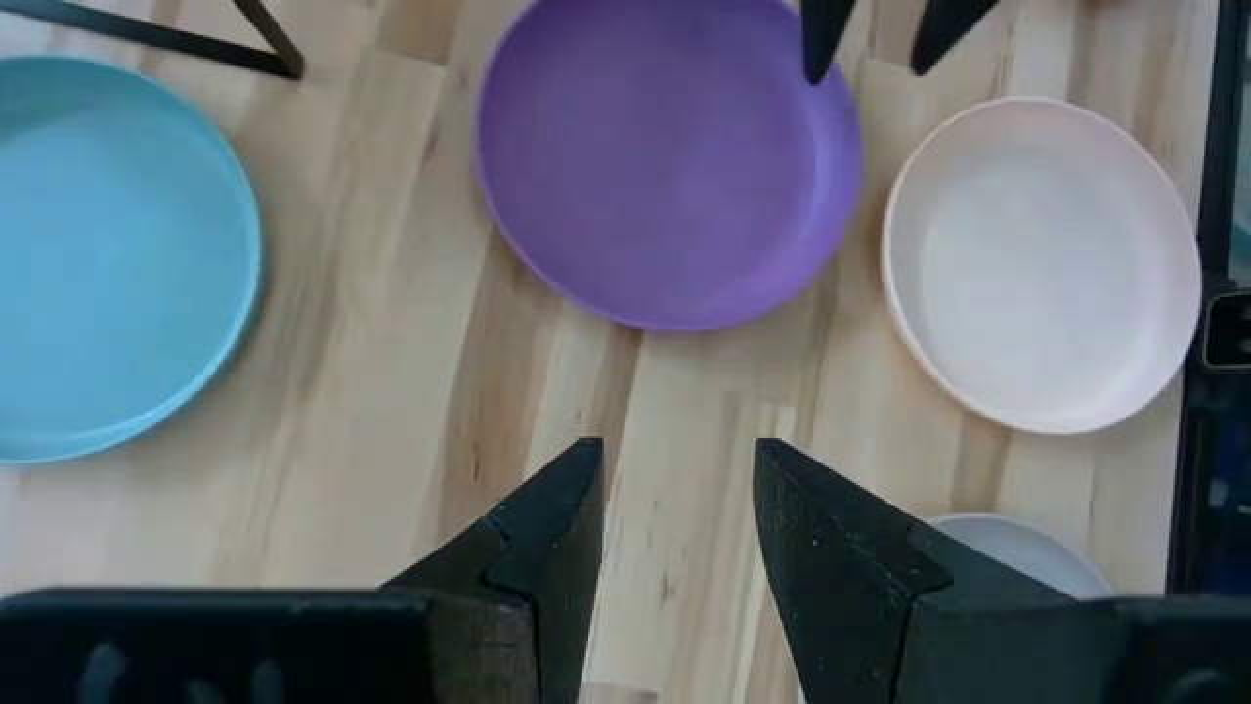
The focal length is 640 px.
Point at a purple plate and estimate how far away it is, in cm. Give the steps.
Position in the image: (665, 157)
Opposite edges: (479, 165), (861, 165)
Size in pixels = 861 - 479 = 382 px
True size: about 19.6 cm
Distance from the camera = focal length * true size / size in pixels = 640 * 19.6 / 382 = 32.8 cm
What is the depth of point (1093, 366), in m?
0.358
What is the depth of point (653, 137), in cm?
33.8
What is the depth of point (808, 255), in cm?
32.7
